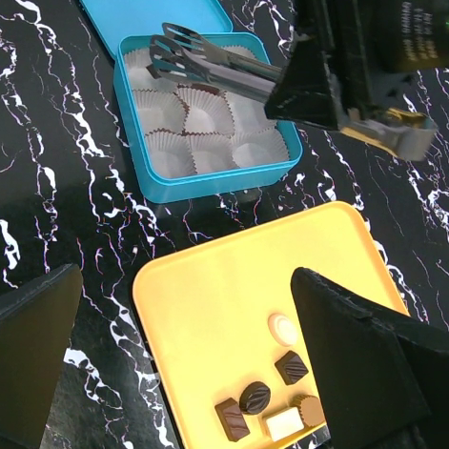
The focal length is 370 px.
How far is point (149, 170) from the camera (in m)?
0.375
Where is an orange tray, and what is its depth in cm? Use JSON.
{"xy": [207, 297], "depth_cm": 40.1}
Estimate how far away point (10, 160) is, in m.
0.395
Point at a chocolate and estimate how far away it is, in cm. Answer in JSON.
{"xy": [254, 401], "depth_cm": 36.8}
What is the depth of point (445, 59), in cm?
18.4
